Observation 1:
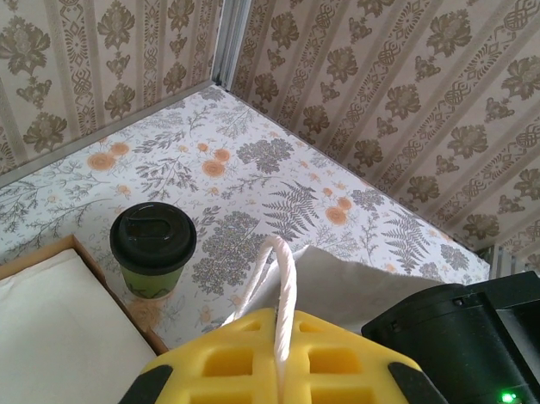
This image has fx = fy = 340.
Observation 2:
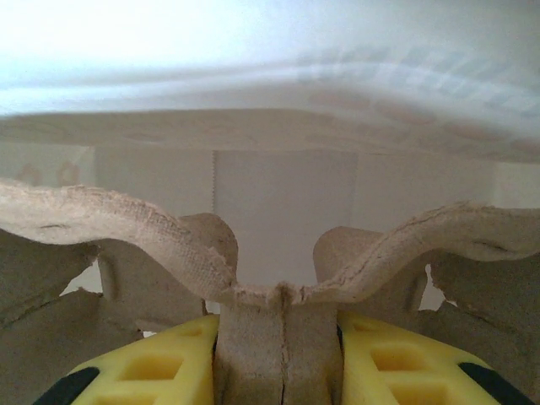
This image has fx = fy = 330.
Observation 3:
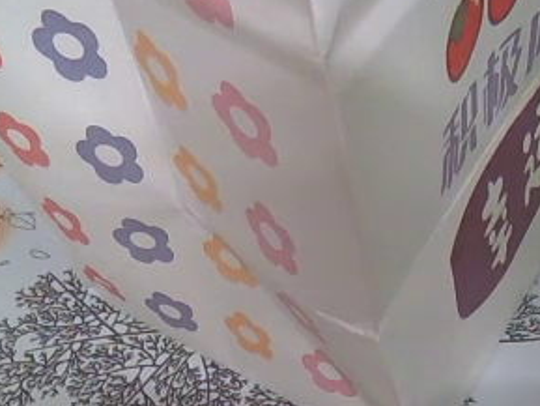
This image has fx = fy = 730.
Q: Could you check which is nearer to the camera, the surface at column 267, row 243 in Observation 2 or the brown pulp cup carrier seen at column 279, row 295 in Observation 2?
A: brown pulp cup carrier seen at column 279, row 295 in Observation 2
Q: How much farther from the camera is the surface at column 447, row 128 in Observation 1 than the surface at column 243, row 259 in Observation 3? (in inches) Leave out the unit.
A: 18.7
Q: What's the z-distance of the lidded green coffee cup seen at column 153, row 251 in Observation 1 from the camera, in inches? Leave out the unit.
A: 13.2
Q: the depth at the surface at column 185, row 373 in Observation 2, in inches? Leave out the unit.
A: 2.4
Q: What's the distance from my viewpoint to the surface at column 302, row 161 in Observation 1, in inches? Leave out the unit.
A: 27.2
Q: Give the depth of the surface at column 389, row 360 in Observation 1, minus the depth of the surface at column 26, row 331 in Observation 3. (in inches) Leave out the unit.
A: -6.0
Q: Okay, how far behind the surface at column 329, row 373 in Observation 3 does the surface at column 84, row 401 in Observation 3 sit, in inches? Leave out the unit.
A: 1.4
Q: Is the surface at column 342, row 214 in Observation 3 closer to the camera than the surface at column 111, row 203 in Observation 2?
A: no
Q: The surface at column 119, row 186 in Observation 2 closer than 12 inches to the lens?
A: yes
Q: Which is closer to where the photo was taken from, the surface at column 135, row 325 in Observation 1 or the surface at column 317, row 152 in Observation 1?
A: surface at column 135, row 325 in Observation 1
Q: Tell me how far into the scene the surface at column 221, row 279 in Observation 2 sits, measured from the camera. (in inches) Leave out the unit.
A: 2.7
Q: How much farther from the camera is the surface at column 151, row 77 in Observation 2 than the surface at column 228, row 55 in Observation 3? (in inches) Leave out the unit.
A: 2.0
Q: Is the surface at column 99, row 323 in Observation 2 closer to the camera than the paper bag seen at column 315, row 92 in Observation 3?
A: no
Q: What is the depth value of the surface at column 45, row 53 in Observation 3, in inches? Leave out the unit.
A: 5.5
